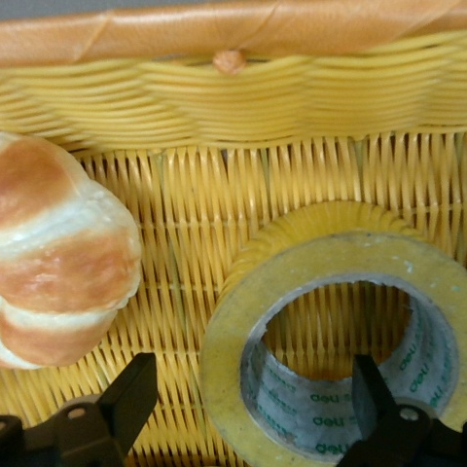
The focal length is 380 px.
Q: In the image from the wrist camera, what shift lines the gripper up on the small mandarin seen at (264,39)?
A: I don't see the small mandarin anywhere in the frame.
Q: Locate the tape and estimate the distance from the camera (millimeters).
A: (353,332), 188 millimetres
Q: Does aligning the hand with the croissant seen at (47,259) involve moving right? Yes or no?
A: No.
